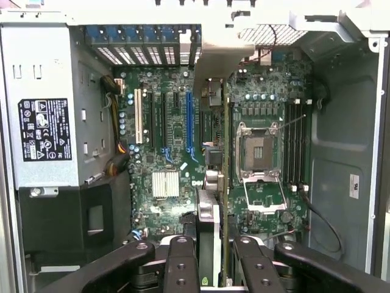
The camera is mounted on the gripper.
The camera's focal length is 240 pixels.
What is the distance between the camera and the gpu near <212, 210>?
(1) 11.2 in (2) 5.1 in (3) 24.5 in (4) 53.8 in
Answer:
(2) 5.1 in
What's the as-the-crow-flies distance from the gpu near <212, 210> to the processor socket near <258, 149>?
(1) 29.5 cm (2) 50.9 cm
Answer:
(1) 29.5 cm
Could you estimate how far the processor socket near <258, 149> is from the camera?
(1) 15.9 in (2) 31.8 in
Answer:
(1) 15.9 in
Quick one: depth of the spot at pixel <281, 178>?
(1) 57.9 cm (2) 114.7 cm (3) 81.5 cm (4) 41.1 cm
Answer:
(4) 41.1 cm
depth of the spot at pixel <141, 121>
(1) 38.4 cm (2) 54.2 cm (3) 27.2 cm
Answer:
(1) 38.4 cm
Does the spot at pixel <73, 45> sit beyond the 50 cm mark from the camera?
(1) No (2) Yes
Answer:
(1) No
